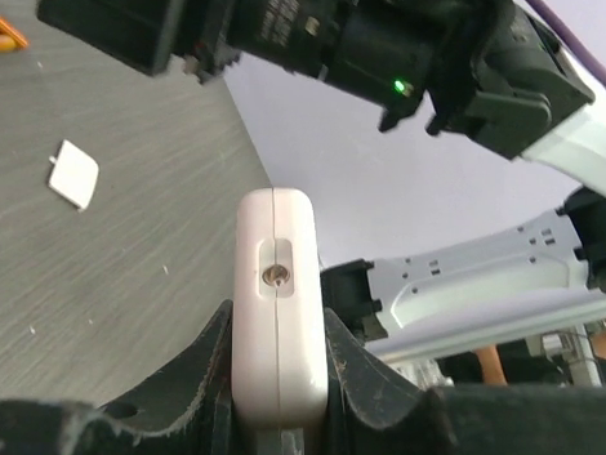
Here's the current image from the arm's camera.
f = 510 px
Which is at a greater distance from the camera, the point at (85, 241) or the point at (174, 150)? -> the point at (174, 150)
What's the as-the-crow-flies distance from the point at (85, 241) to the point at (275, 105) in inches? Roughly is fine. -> 18 in
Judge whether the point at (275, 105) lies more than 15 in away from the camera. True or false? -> true
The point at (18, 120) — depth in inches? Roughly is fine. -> 14 in
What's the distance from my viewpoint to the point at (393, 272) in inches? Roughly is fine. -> 20 in
